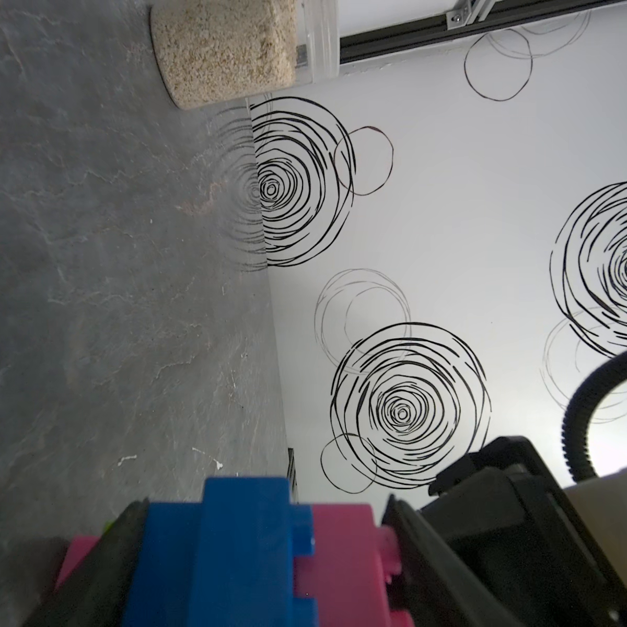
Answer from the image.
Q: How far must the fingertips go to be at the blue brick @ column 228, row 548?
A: About 3.1cm straight-line.
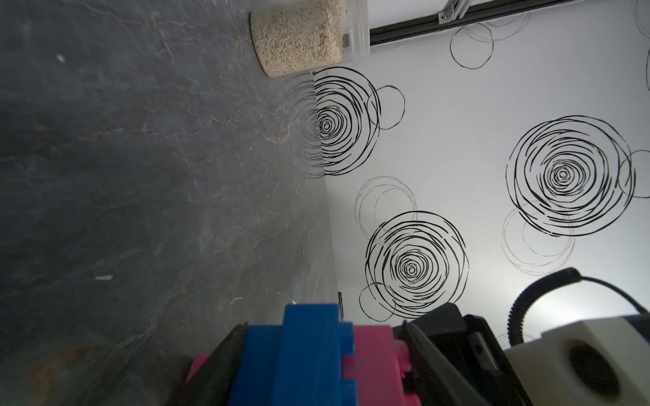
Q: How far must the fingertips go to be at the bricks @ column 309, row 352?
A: About 3.0cm straight-line.
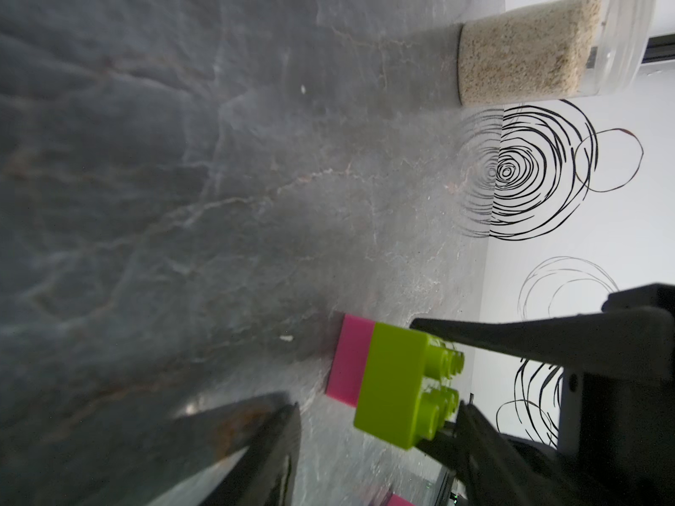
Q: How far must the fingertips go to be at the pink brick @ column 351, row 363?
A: About 2.3cm straight-line.
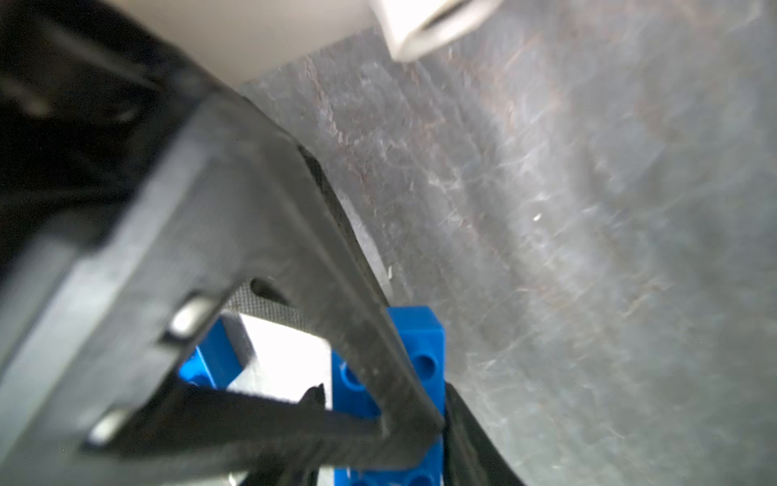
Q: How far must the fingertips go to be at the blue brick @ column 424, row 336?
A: About 3.3cm straight-line.
